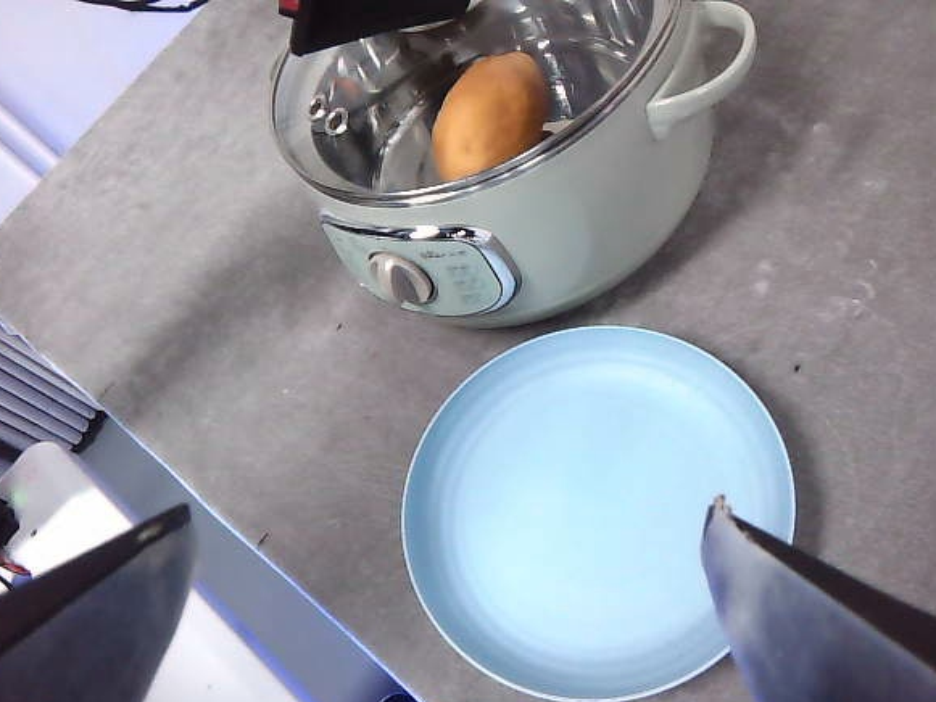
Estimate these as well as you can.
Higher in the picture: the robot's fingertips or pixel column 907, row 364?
pixel column 907, row 364
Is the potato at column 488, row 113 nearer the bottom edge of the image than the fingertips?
no
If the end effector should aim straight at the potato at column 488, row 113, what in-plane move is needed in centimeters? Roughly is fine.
right 2cm, up 7cm
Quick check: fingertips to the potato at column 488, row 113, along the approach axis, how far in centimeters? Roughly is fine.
33cm
